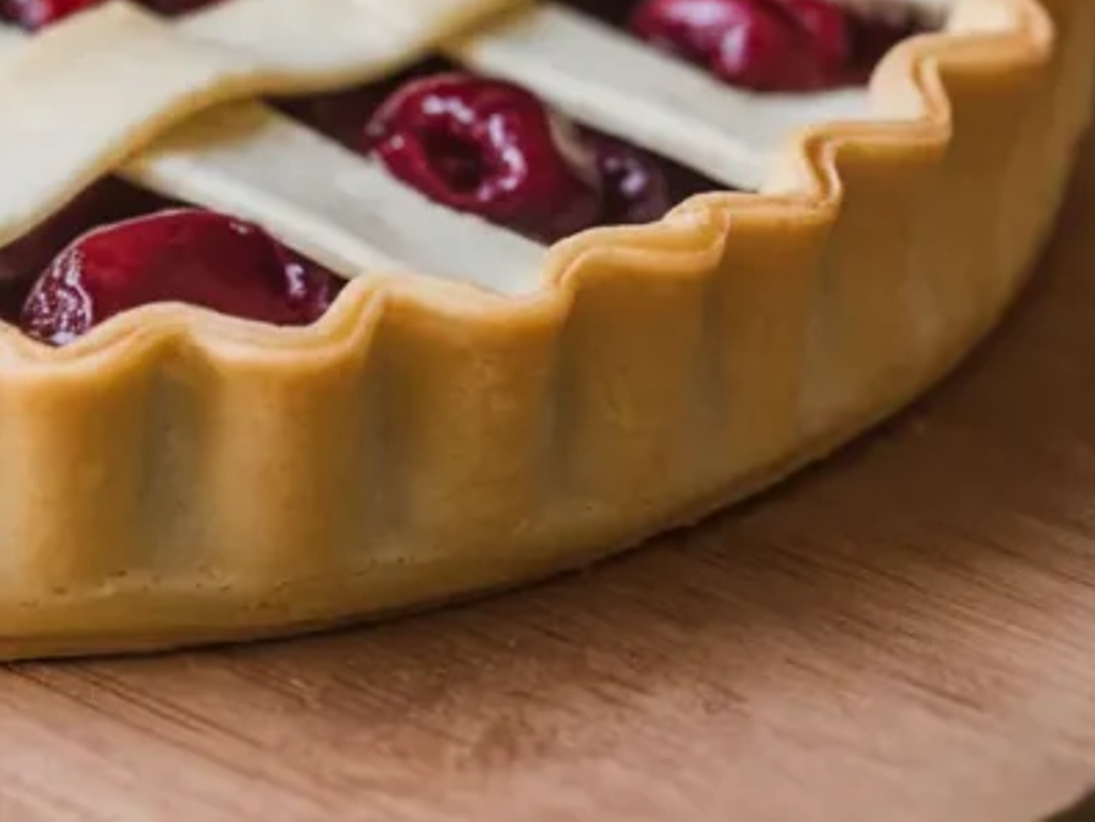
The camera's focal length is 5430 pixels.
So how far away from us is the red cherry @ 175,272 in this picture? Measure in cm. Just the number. 46.4
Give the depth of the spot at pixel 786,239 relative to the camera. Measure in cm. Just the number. 46.1
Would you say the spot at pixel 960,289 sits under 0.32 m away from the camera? no
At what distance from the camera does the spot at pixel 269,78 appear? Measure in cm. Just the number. 49.0
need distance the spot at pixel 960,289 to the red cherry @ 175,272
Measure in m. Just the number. 0.074
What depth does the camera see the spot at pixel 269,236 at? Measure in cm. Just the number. 47.1
